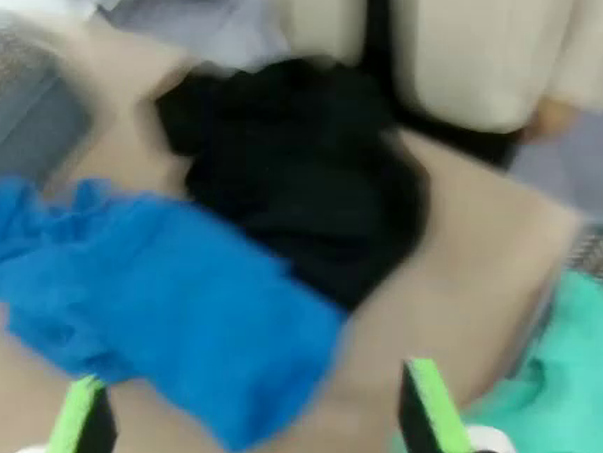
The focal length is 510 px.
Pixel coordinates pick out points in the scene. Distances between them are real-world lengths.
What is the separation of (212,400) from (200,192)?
0.204 meters

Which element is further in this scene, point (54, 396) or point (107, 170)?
point (107, 170)

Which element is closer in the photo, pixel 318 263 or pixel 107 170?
pixel 318 263

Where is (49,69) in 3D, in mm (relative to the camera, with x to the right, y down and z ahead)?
(-256, -167, 471)

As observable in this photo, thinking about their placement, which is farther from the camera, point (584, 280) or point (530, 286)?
point (530, 286)

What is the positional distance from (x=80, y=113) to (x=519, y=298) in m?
0.508

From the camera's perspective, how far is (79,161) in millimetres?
577

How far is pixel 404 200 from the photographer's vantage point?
17.90 inches

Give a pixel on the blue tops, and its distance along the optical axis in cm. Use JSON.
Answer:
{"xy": [158, 301], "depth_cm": 41.9}

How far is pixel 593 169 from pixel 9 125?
5.332ft

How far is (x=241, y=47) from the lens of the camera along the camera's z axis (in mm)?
1793

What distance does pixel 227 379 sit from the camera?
1.256ft

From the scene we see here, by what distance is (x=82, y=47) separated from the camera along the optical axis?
2.172 feet

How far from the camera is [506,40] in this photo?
534mm

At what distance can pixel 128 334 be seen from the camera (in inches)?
16.14

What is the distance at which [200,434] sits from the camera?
0.435 m

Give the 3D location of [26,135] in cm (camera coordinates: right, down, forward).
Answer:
(-28.9, -10.1, 48.5)

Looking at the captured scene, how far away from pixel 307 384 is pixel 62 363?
248mm
